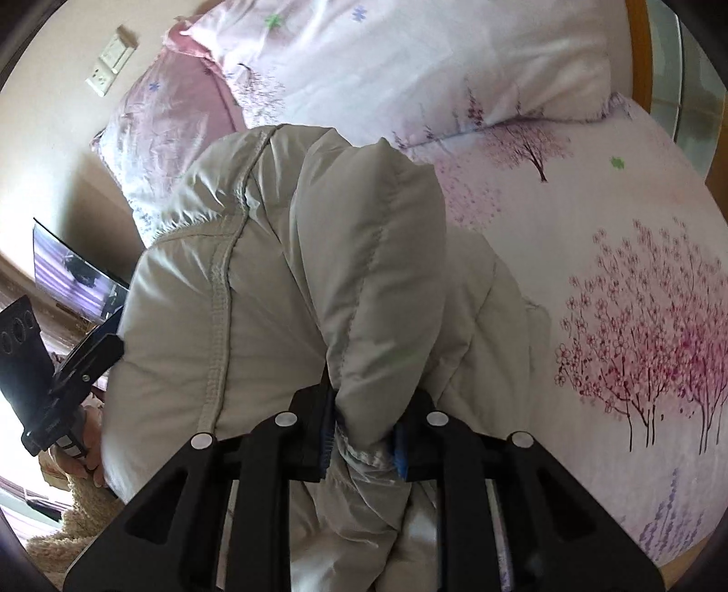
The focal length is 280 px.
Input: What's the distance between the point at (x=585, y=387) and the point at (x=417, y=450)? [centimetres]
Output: Best guess: 15.4 centimetres.
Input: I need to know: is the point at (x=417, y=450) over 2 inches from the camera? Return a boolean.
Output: true
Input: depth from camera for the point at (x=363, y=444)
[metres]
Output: Around 0.088 metres.
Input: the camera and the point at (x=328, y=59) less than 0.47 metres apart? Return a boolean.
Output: true
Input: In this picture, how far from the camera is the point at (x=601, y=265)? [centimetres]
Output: Around 16.5 centimetres.
